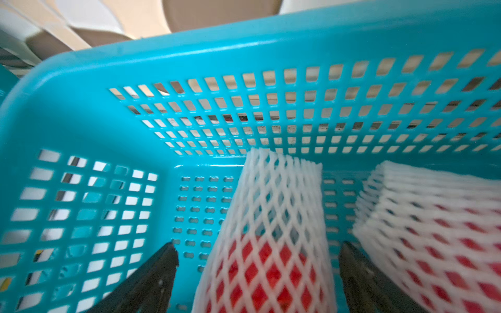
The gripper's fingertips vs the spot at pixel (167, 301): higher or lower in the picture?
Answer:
higher
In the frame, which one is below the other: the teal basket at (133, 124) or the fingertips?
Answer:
the fingertips
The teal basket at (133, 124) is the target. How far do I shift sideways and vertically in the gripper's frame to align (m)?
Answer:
left by 0.091, up by 0.048
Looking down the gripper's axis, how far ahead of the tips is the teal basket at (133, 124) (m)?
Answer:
0.062
